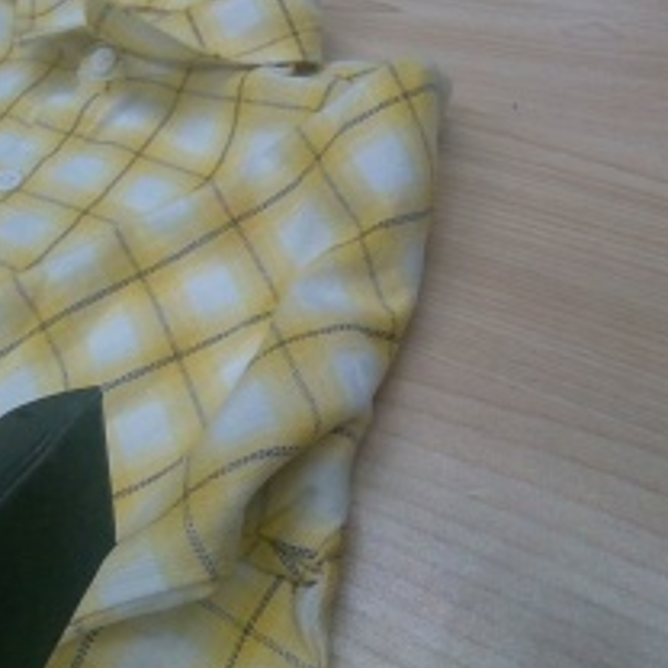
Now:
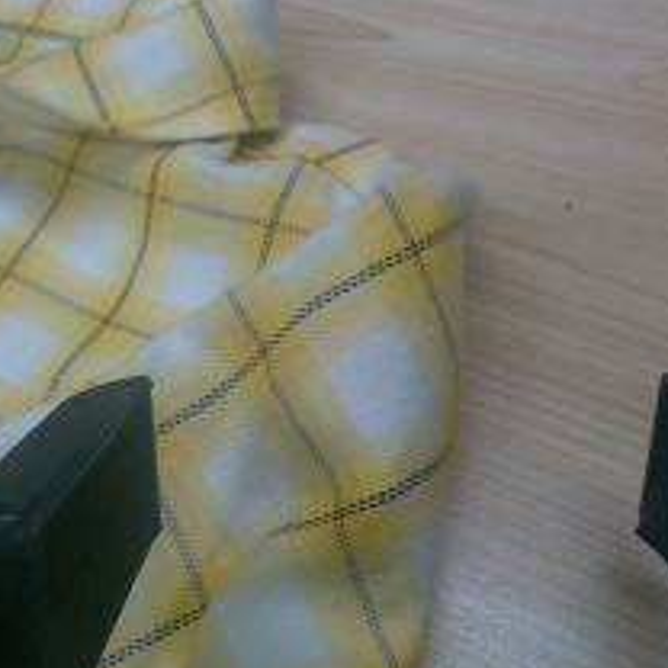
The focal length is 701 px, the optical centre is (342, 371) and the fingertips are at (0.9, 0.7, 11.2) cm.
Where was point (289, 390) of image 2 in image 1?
[332, 176]
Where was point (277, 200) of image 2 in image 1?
[322, 97]
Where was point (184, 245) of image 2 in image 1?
[260, 129]
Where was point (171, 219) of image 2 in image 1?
[252, 114]
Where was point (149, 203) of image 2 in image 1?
[237, 105]
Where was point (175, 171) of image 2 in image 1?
[255, 81]
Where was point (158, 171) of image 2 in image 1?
[244, 82]
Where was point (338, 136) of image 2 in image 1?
[361, 64]
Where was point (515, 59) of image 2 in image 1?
[484, 20]
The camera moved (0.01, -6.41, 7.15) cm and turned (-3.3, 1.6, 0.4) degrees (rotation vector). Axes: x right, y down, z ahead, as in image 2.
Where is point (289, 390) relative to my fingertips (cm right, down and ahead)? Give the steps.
Match in image 1: (332, 176)
Lens distortion: small
Corrected for the turn = (332, 176) rotated by (3.3, -1.6, -0.4) degrees = (311, 132)
Disparity in y = 132 - 390 = -258 px
Pixels from centre = 132 - 371 = -239 px
Depth = (focal length * move down - pixels from centre * move ahead) / disparity = (701 * (-6.41) - (-239) * 7.15) / (-258) = (-4493.41 - (-1708.85)) / (-258) = -2784.56 / (-258) = 10.8 cm
Right of the camera = (x - centre x) * depth / focal length = (289 - 342) * 10.8 / 701 = -0.8 cm
Down from the camera = (y - centre y) * depth / focal length = (390 - 371) * 10.8 / 701 = 0.3 cm
Offset = (right, down, depth) - fingertips = (-0.8, 0.3, 10.8) - (0.9, 0.7, 11.2) = (-1.7, -0.4, -0.4) cm
If I closed now, would that point be between the fingertips? yes
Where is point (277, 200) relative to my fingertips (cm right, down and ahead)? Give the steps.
Match in image 1: (322, 97)
Lens distortion: small
Corrected for the turn = (322, 97) rotated by (3.3, -1.6, -0.4) degrees = (300, 49)
Disparity in y = 49 - 200 = -151 px
Pixels from centre = 49 - 371 = -322 px
Depth = (focal length * move down - pixels from centre * move ahead) / disparity = (701 * (-6.41) - (-322) * 7.15) / (-151) = (-4493.41 - (-2302.3)) / (-151) = -2191.11 / (-151) = 14.5 cm
Right of the camera = (x - centre x) * depth / focal length = (277 - 342) * 14.5 / 701 = -1.3 cm
Down from the camera = (y - centre y) * depth / focal length = (200 - 371) * 14.5 / 701 = -3.5 cm
Offset = (right, down, depth) - fingertips = (-1.3, -3.5, 14.5) - (0.9, 0.7, 11.2) = (-2.2, -4.2, 3.3) cm
If I closed now, would that point be between the fingertips? no
